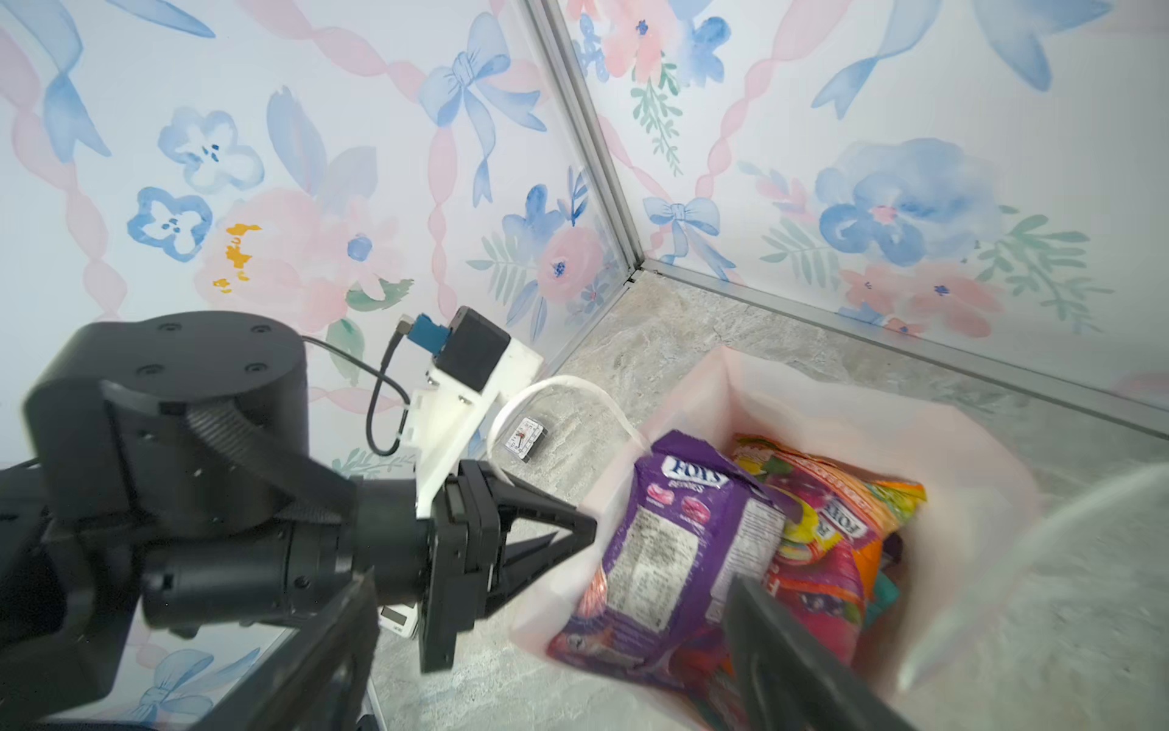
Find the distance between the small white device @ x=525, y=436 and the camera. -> around 24.3 in
